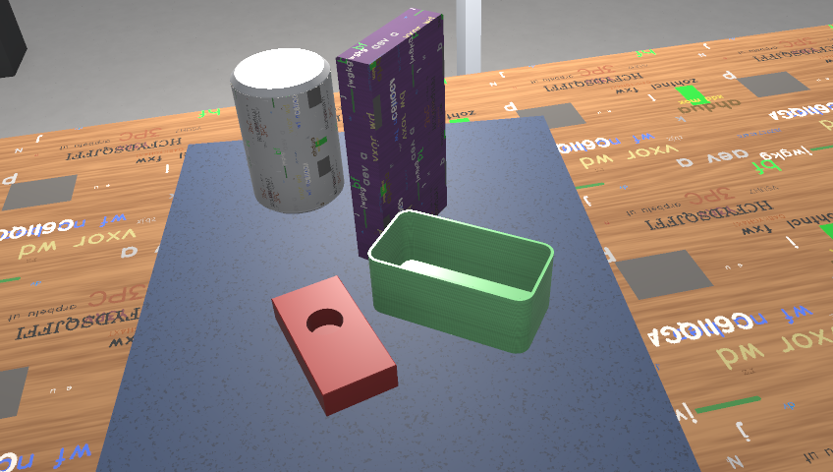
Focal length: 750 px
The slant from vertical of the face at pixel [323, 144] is 0 degrees.
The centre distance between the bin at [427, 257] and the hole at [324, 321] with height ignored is 9.3 centimetres.
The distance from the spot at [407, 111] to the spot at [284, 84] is 9.8 centimetres.
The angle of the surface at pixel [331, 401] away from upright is 0 degrees.
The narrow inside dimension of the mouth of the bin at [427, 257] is 5.4 centimetres.
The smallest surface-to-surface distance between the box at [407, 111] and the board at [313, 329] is 4.0 centimetres.
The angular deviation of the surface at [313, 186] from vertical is 0 degrees.
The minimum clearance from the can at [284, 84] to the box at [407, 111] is 5.6 centimetres.
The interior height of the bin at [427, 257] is 4.4 centimetres.
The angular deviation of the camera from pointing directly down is 51 degrees.
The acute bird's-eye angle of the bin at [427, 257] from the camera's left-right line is 25 degrees.
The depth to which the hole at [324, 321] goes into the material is 1.5 centimetres.
